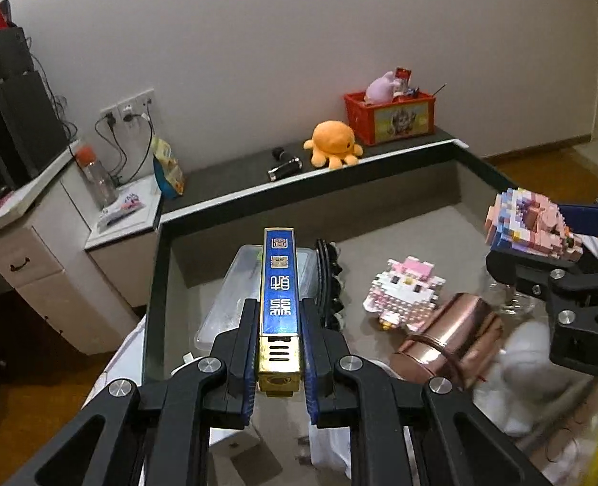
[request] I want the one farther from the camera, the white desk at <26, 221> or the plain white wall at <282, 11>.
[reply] The plain white wall
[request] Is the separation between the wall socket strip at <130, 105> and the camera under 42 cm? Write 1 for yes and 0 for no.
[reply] 0
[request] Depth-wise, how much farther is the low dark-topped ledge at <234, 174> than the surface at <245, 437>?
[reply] 93.4 cm
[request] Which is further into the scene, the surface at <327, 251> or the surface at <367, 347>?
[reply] The surface at <327, 251>
